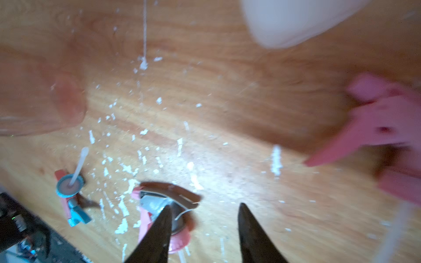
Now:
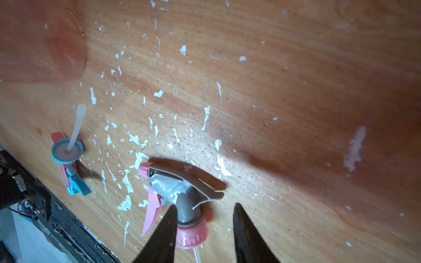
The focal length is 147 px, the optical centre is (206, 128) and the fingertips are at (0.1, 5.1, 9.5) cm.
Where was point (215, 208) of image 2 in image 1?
[194, 217]
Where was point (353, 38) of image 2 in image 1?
[259, 91]
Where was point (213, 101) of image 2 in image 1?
[183, 135]
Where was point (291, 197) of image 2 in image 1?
[245, 200]
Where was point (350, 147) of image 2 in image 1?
[273, 158]
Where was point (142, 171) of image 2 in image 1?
[134, 195]
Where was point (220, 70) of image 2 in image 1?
[185, 113]
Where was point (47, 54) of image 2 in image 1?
[54, 108]
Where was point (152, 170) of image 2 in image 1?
[143, 192]
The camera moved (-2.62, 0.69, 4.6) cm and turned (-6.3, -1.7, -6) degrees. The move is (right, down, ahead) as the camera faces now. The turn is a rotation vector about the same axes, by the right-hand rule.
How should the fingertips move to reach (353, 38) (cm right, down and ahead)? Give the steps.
Match in image 1: (259, 91)
Lens distortion: small
Without the rotation = (259, 91) rotated by (6.3, 1.7, 6) degrees = (270, 79)
Parallax in x = 270 − 353 = -83 px
Pixels from centre = 270 − 206 = 64 px
Depth = (focal length × move right − pixels from centre × move ahead) ÷ parallax = (147 × (-2.62) − 64 × 4.6) ÷ (-83) = (-385.14 − 294.4) ÷ (-83) = -679.54 ÷ (-83) = 8.2 cm
Right of the camera ≈ 8.2 cm
Down from the camera ≈ -4.7 cm
Offset = (right, down, depth) − fingertips = (8.2, -4.7, 8.2) − (0.1, 5.1, 9.5) = (8.1, -9.8, -1.3) cm
Between the fingers? no
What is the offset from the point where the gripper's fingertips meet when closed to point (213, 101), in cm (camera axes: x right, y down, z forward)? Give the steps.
Match in image 1: (183, 135)
Lens distortion: small
Without the rotation = (183, 135) rotated by (6.3, 1.7, 6) degrees = (188, 117)
Parallax in x = 188 − 213 = -25 px
Pixels from centre = 188 − 206 = -18 px
Depth = (focal length × move right − pixels from centre × move ahead) ÷ parallax = (147 × (-2.62) − (-18) × 4.6) ÷ (-25) = (-385.14 − (-82.8)) ÷ (-25) = -302.34 ÷ (-25) = 12.1 cm
Right of the camera = (x − centre x) × depth ÷ focal length = (213 − 206) × 12.1 ÷ 147 = 0.6 cm
Down from the camera = (y − centre y) × depth ÷ focal length = (101 − 128) × 12.1 ÷ 147 = -2.2 cm
Offset = (right, down, depth) − fingertips = (0.6, -2.2, 12.1) − (0.1, 5.1, 9.5) = (0.5, -7.3, 2.6) cm
Between the fingers? no
